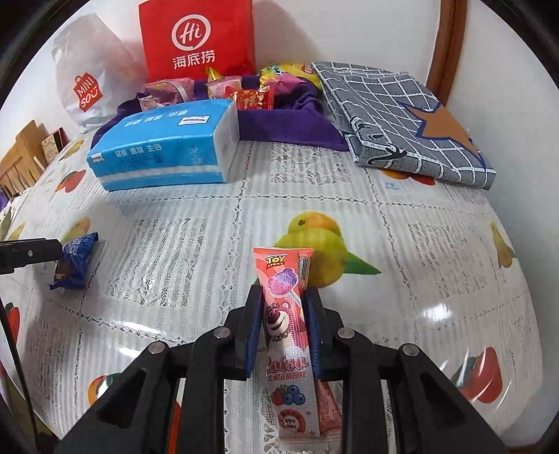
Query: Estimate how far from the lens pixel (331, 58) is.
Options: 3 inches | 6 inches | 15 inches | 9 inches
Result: 15 inches
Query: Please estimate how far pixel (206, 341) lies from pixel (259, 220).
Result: 4 inches
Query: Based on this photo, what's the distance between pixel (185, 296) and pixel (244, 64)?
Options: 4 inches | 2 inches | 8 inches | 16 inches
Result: 16 inches
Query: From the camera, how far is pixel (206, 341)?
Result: 3 inches
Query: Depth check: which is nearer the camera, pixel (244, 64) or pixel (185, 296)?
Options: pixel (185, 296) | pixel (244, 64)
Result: pixel (185, 296)
